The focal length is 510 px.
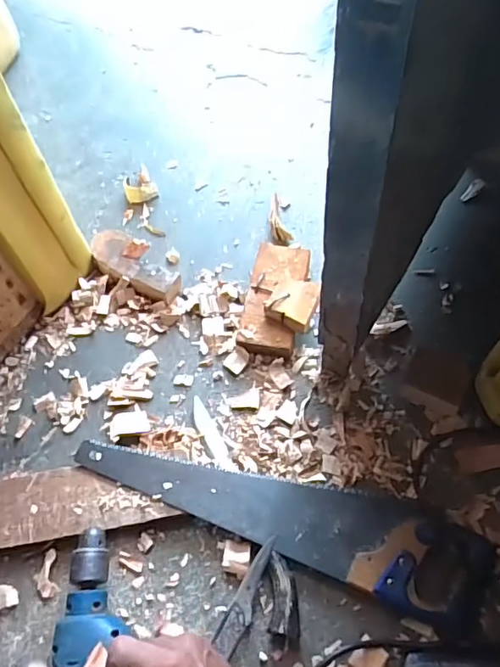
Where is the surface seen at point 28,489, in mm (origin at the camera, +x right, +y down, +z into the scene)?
(-272, 191, 625)

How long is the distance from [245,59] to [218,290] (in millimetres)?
586

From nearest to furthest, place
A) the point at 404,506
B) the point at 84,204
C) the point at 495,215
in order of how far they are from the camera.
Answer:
the point at 404,506 → the point at 495,215 → the point at 84,204

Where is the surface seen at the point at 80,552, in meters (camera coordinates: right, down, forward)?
(-0.187, 0.242, 0.562)

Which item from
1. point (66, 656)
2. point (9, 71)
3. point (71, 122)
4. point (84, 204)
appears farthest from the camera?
point (9, 71)

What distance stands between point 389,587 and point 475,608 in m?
0.094

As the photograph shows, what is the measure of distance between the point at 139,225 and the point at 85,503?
1.517 ft

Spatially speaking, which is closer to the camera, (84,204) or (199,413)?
(199,413)

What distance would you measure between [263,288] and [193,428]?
0.726 feet

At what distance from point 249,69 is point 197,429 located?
76.8 centimetres

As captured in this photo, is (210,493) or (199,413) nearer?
(210,493)

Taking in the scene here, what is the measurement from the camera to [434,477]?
60.5 centimetres

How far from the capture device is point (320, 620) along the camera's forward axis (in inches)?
21.78

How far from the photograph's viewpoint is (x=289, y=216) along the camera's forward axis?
0.844 meters

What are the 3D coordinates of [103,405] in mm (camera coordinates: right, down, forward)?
(-200, 98, 697)

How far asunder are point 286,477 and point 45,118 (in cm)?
86.3

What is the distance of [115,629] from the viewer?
1.709 feet

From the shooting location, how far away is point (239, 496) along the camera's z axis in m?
0.601

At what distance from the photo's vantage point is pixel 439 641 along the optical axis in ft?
1.735

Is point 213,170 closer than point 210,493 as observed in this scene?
No

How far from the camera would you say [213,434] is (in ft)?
2.191

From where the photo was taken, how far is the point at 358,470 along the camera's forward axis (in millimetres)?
624

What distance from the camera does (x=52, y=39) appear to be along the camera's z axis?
119.7 cm
